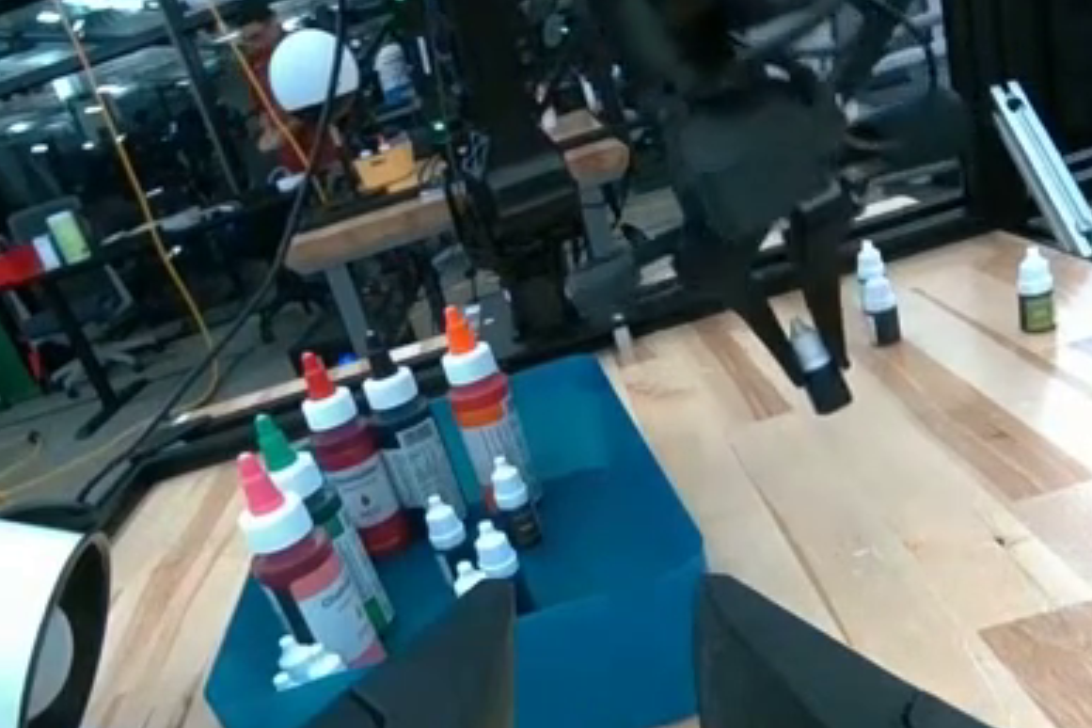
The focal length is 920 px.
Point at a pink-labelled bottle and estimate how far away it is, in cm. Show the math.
Location: (314, 593)
Edges: (266, 589), (332, 544)
Span in pixels = √((332 − 266)² + (589 − 544)²) = 80 px
Actual span ≈ 3.2 cm
Depth = focal length × actual span / span in pixels = 920 × 3.2 / 80 = 36.8 cm
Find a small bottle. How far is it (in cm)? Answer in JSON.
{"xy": [1036, 289], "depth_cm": 53.8}
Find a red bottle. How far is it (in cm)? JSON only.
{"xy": [345, 450], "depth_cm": 47.8}
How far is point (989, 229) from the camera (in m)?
0.724
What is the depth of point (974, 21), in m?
0.688
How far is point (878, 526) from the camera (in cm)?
41.5
